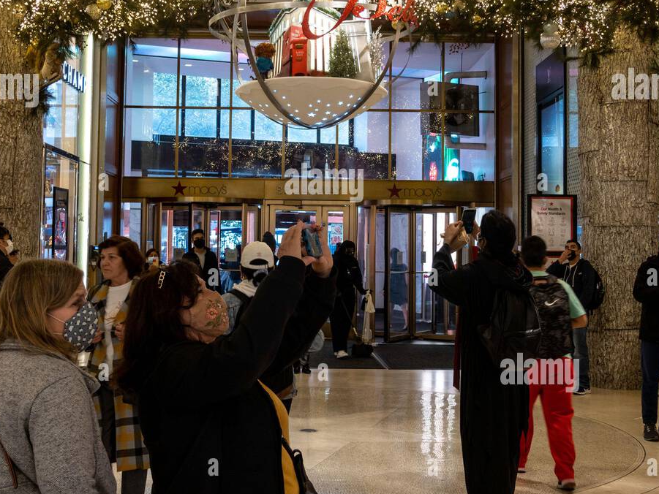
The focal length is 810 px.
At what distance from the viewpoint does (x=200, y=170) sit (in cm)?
1426

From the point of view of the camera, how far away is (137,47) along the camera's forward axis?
1447 cm

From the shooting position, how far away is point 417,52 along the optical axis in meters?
14.2

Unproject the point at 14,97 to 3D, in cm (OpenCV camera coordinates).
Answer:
(-285, -135, 728)

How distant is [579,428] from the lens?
21.8 ft

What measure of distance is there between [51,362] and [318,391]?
6.54m

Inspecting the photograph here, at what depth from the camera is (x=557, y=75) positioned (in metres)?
11.4

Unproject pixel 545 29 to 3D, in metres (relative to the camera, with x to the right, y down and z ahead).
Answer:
(2.26, -2.27, 8.41)

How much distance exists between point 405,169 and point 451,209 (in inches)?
42.5

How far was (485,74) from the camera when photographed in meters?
14.3

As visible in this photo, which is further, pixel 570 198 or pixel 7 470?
pixel 570 198

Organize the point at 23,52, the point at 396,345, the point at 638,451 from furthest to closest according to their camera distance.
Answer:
1. the point at 396,345
2. the point at 23,52
3. the point at 638,451

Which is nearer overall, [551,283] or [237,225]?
[551,283]

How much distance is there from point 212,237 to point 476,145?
4939 mm

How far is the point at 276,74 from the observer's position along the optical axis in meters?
2.74

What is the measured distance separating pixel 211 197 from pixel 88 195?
2.18 metres

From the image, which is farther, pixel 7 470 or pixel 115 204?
pixel 115 204

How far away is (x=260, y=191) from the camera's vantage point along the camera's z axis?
1409 centimetres

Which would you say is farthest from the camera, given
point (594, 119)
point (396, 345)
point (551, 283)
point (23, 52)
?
point (396, 345)

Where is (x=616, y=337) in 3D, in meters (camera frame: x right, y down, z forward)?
(2.99, 0.95, 8.51)

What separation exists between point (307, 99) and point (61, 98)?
9.64 metres

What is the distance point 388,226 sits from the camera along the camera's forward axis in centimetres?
1389

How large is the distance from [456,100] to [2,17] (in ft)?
28.9
